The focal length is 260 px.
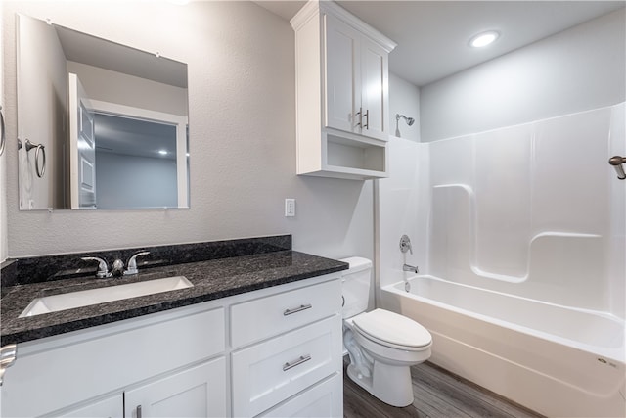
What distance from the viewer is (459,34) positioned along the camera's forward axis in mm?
1909

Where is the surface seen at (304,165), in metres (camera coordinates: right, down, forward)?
(-0.05, -0.28, 1.69)

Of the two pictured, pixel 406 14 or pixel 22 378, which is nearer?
pixel 22 378

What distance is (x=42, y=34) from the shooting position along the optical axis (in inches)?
41.4

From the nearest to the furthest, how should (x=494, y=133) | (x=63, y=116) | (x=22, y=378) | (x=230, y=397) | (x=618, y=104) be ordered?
(x=22, y=378) < (x=230, y=397) < (x=63, y=116) < (x=618, y=104) < (x=494, y=133)

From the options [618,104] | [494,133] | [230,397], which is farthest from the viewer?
[494,133]

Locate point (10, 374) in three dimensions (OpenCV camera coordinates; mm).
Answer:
(-700, 382, 596)

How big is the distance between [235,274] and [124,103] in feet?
3.20

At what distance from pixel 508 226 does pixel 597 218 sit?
0.51 m

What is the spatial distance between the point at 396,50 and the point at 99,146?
84.6 inches

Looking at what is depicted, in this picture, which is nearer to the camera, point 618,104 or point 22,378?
point 22,378

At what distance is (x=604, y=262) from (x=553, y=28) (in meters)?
1.69

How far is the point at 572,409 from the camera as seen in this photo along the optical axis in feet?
4.41

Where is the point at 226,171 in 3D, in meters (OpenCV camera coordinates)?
(-0.49, -0.21, 1.47)

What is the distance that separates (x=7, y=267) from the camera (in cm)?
90

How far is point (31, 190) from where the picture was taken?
3.33ft

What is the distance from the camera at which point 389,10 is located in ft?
5.42

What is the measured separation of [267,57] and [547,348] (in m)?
2.35

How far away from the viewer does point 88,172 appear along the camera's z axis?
1.14 m

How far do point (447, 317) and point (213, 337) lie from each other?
64.4 inches

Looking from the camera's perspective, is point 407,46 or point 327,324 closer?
point 327,324

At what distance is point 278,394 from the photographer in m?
1.02

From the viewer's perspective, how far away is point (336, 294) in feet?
3.94
